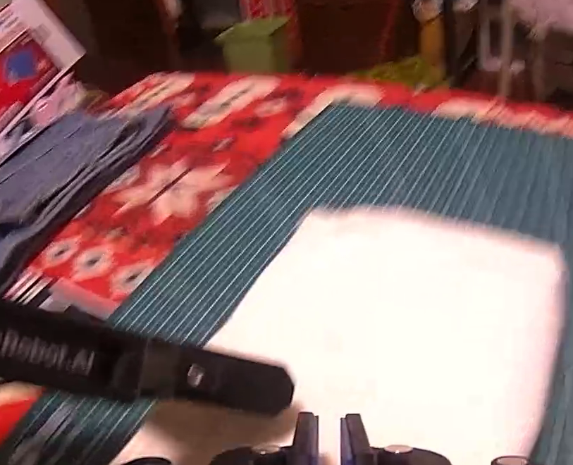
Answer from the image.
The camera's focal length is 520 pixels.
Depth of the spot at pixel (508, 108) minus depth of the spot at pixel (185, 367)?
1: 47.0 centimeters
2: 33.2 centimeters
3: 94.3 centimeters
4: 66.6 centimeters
2
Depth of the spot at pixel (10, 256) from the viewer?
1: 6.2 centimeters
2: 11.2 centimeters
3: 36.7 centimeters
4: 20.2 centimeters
3
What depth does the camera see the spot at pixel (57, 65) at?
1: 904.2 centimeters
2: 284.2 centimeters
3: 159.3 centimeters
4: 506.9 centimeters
3
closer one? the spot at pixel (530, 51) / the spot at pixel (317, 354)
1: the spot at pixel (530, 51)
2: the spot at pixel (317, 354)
2
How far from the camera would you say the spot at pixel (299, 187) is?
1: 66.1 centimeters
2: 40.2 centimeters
2
